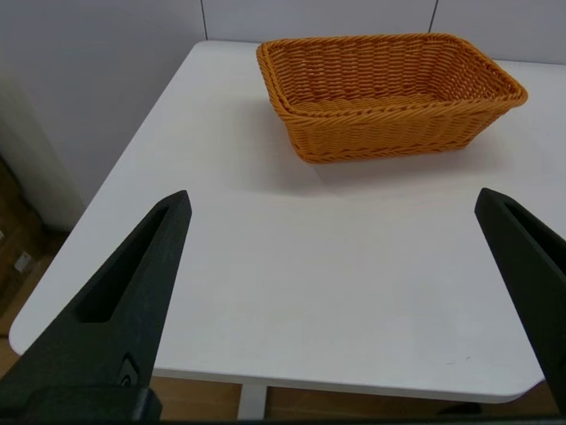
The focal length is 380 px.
Of the table at (341, 265) and the spot at pixel (68, 62), the camera is closer to the table at (341, 265).
The distance between the camera and the spot at pixel (506, 219) comes out to 0.102m.
From the viewpoint of this photo, the basket at (390, 94) is 0.575m away.
Between the spot at pixel (59, 152) and the table at (341, 265), the distance is 0.935m.
Relative to the camera, the spot at pixel (332, 343) sits at a depth of 0.307m.
From the lens, the spot at pixel (440, 84) is about 0.560m away.
In camera coordinates, the spot at pixel (371, 229) has a depth of 0.394m.
From the viewpoint of this photo, the spot at pixel (360, 63) is 0.540m away.
